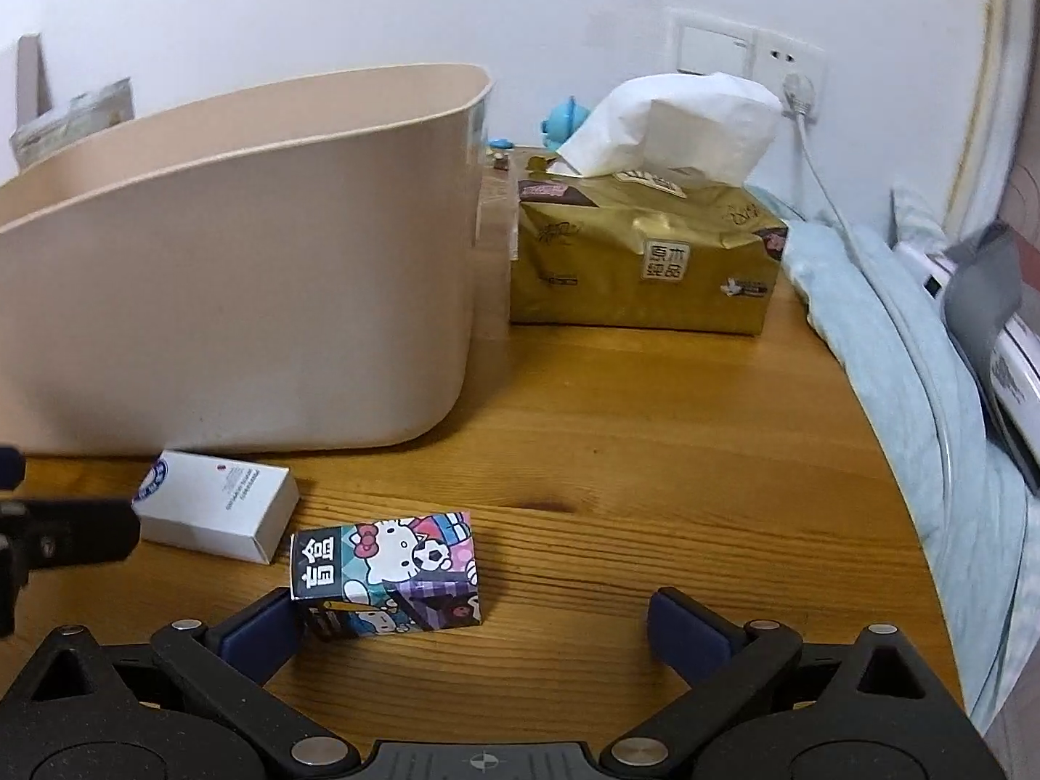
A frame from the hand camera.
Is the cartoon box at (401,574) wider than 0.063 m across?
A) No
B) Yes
A
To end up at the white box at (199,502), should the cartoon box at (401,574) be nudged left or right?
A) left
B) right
A
